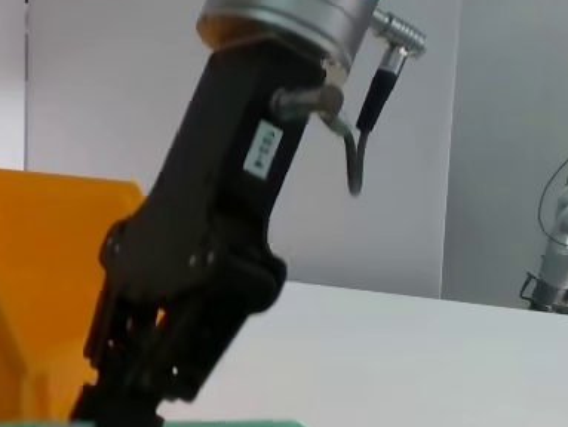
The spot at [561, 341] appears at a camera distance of 66.1cm.
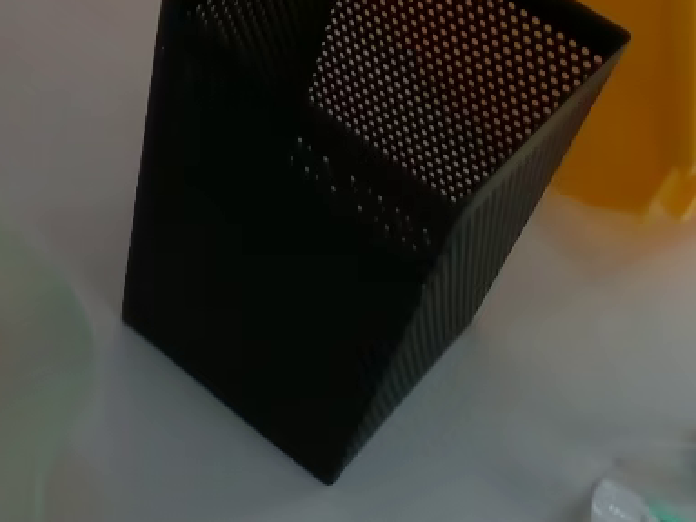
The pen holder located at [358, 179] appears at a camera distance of 20.4cm.
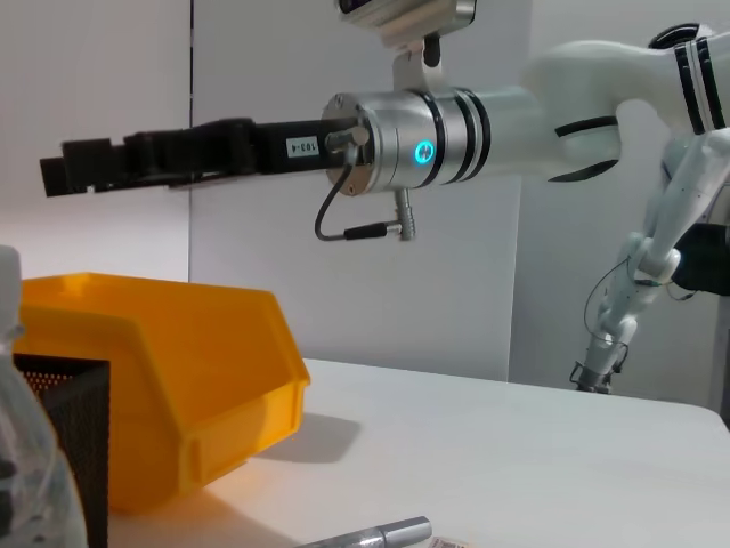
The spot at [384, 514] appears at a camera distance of 42.9cm.
